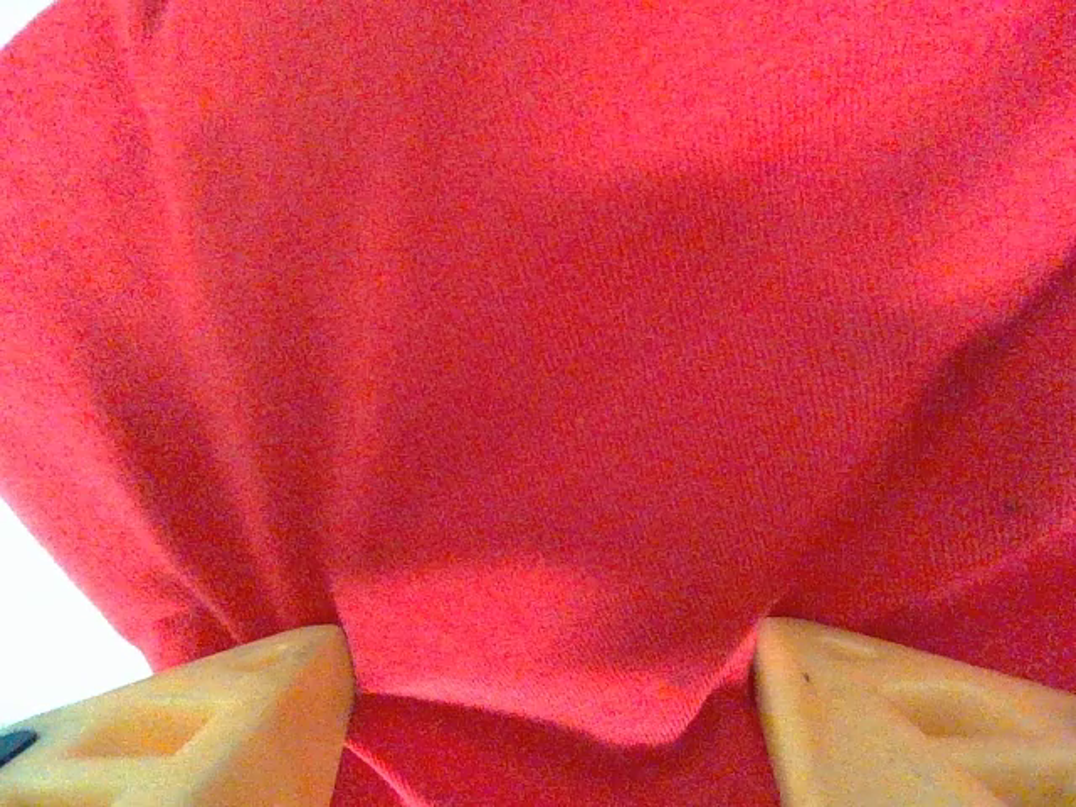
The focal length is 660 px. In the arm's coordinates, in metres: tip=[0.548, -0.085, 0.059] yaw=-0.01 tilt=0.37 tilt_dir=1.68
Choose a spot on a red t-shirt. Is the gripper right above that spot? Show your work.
Red t-shirt: pixel (555, 337)
Spot straight below the gripper: (551, 648)
Offset right in the image ≈ 0.002 m
Offset up in the image ≈ 0.045 m
Image right, in the arm's axes = (cos(yaw), sin(yaw)) = (cos(-0.01), sin(-0.01)) = (1.000, -0.010)
Image up, in the arm's axes = (-sin(yaw), cos(yaw)) = (0.010, 1.000)
Move = offset right · image right + offset up · image up = 0.002 · (1.000, -0.010) + 0.045 · (0.010, 1.000) = (0.002, 0.045) m
New position = tip + move = (0.548, -0.085) + (0.002, 0.045) = (0.550, -0.040) m
Length of the move = √(0.002² + 0.045²) = 0.045 m
Lined up (within 0.02 m)? 0.045 ≥ 0.02, so no
